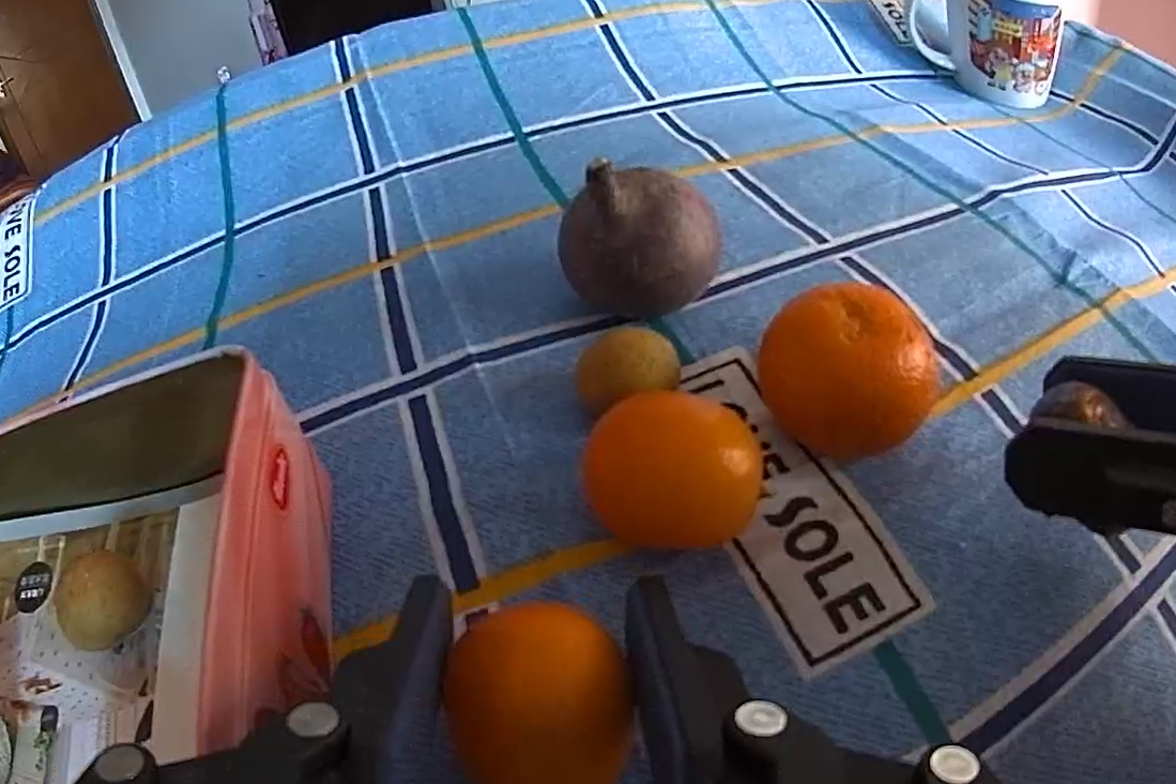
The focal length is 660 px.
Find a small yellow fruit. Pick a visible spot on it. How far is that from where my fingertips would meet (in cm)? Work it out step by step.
Where the fingertips would meet: at (537, 602), depth ≈ 13.1 cm
Small yellow fruit: at (624, 362), depth ≈ 16.4 cm
Forward = object depth - fingertip depth = 16.4 - 13.1 = 3.3 cm
Right of the fingertips ≈ 2.2 cm
Down from the fingertips ≈ -5.2 cm
Distance = sqrt(forward^2 + right^2 + down^2) = sqrt(3.3^2 + 2.2^2 + (-5.2)^2) = 6.5 cm
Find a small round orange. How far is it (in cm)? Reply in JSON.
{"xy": [672, 468], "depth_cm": 12.6}
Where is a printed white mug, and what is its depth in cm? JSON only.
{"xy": [1005, 4], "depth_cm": 25.7}
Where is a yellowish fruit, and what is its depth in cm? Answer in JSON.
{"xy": [102, 599], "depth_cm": 13.1}
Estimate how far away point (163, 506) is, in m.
0.177
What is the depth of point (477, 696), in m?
0.099
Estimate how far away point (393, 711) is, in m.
0.080
